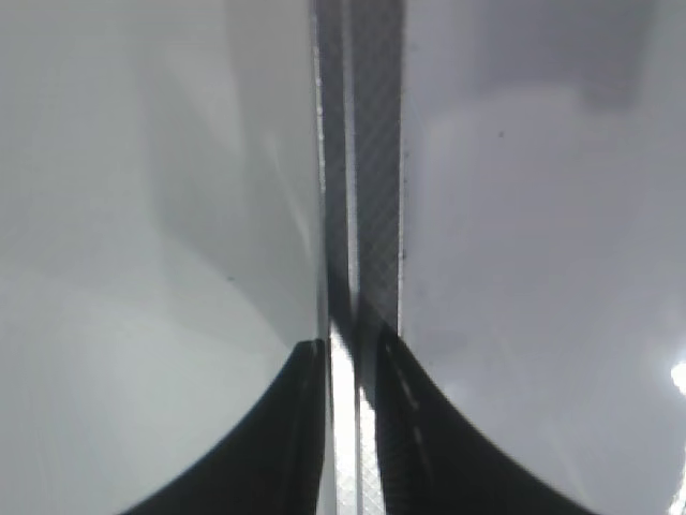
To touch the frame rail at (358, 160), the robot must shift its gripper zero centimetres right, five centimetres up and one centimetre forward.
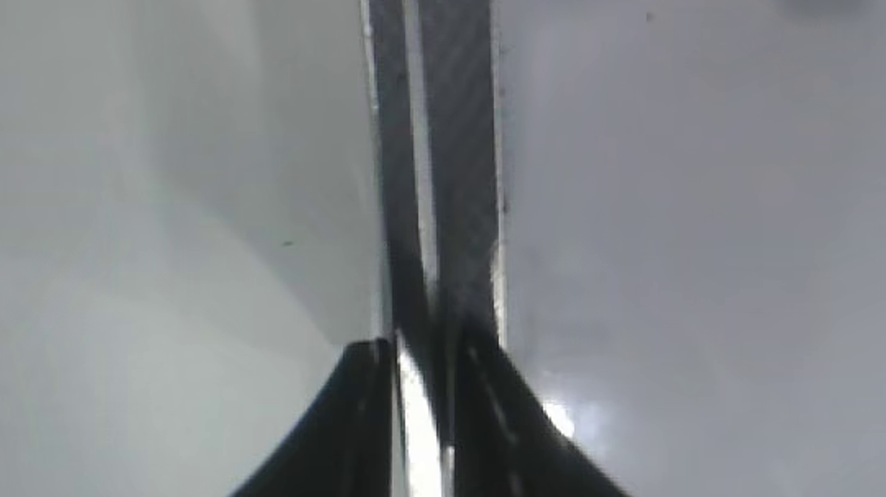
To touch the frame strip at (443, 64), the robot must shift its gripper zero centimetres right, five centimetres up and one centimetre forward.
